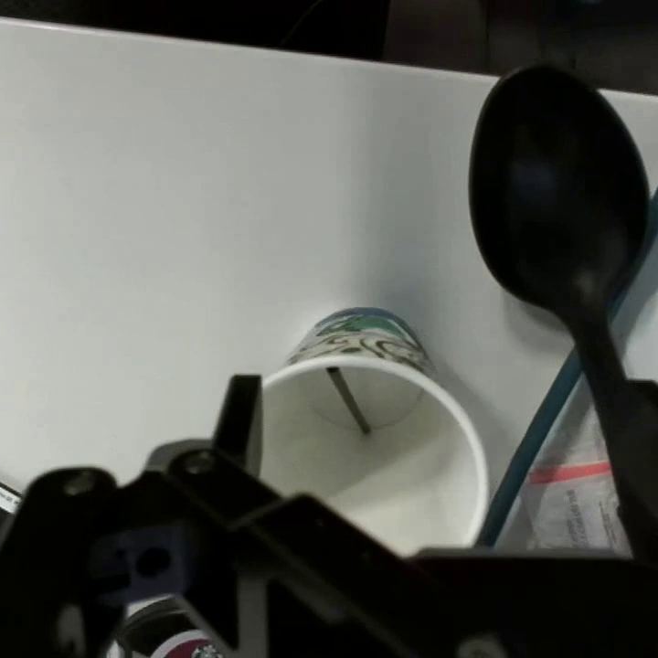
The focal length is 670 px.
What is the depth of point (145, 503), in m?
0.112
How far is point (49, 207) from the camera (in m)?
0.313
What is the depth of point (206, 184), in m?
0.301
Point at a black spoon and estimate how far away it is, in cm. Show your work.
Location: (557, 167)
Endpoints: (477, 241), (636, 257)
Span in pixels = √((636 − 477)² + (257 − 241)²) = 160 px
True span ≈ 6.1 cm
Depth = focal length × true span ÷ span in pixels = 670 × 6.1 ÷ 160 = 25.5 cm
